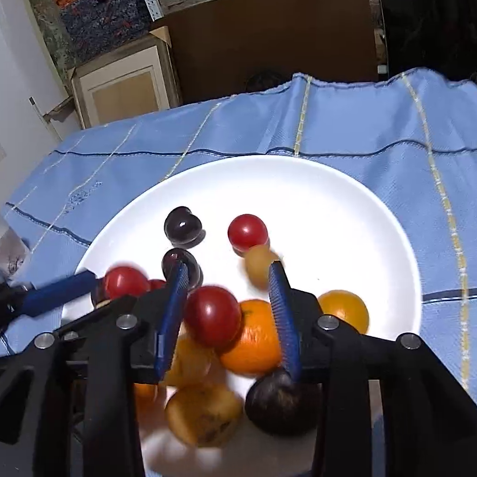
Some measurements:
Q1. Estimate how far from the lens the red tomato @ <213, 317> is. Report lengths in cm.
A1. 12.0cm

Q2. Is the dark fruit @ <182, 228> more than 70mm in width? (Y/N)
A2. N

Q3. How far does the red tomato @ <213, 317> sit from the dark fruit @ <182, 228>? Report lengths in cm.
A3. 11.4cm

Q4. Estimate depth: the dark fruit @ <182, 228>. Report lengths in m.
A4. 0.226m

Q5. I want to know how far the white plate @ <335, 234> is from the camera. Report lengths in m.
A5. 0.202m

